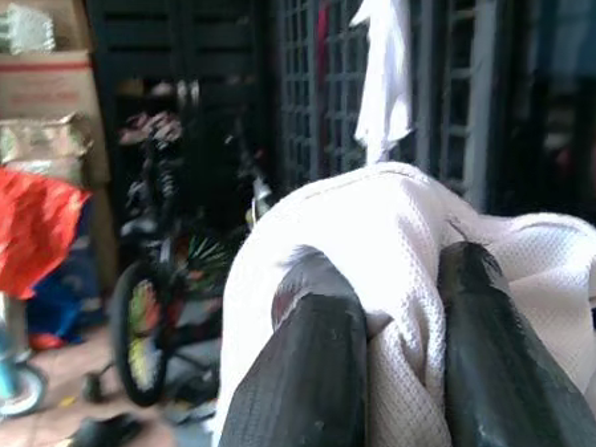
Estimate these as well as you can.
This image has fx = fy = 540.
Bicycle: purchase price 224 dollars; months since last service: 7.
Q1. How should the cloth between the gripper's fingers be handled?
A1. Pinch firmly, avoid snagging it

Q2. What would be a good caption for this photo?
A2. A gripper holds a white mesh cloth in a cluttered area with a bicycle and stacked boxes.

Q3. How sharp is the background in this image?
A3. Blurry and out of focus

Q4. Measure the straight-line distance from the white garment at (412,269) to the spot at pixel (429,11). No need to be exact.
A4. 122 centimeters or so.

Q5. Is the spot at pixel (466,218) farther from the camera than the spot at pixel (477,316)?
A5. Yep.

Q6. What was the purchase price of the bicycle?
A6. The bicycle cost 224 dollars.

